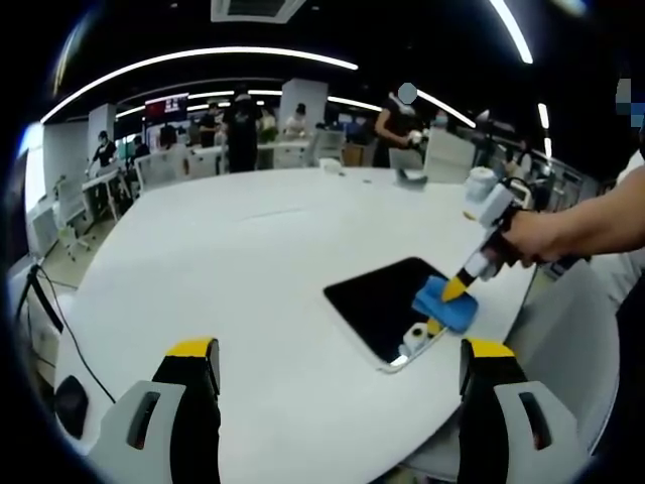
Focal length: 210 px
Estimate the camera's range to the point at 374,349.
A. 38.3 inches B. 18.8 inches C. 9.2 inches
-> C. 9.2 inches
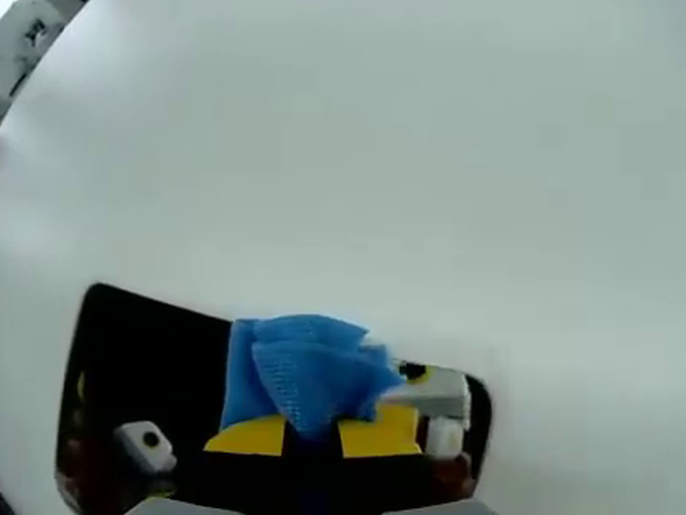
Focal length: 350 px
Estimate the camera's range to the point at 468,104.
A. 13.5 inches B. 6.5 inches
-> B. 6.5 inches
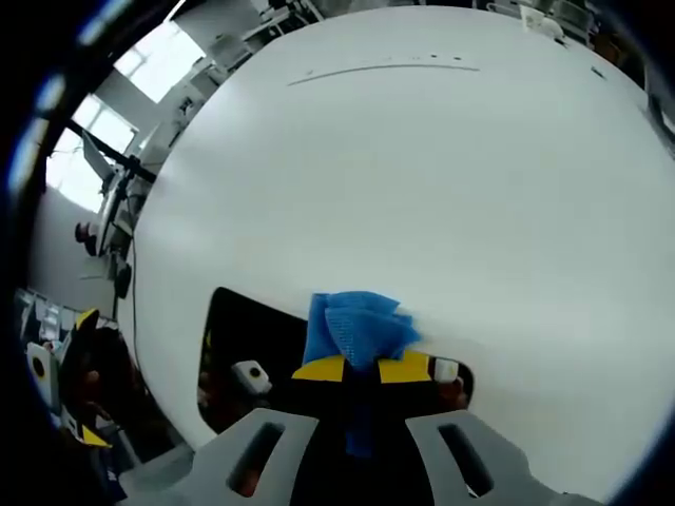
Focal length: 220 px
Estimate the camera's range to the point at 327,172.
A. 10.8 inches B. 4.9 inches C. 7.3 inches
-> C. 7.3 inches
